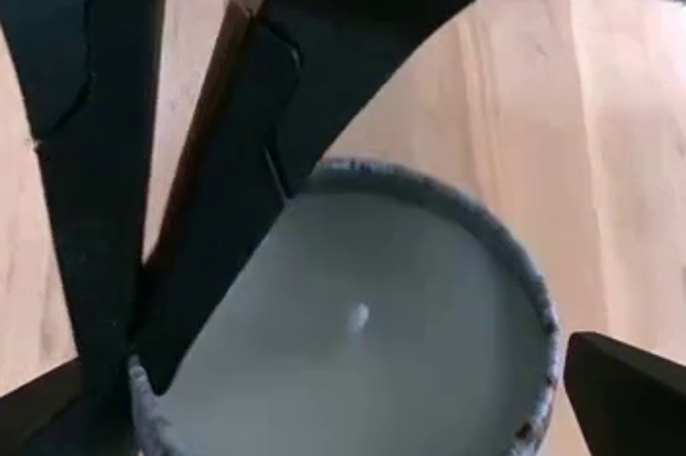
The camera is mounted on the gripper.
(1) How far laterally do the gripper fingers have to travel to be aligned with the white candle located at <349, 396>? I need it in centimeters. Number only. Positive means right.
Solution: -0.5
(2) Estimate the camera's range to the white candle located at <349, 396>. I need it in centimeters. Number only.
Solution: 9.1
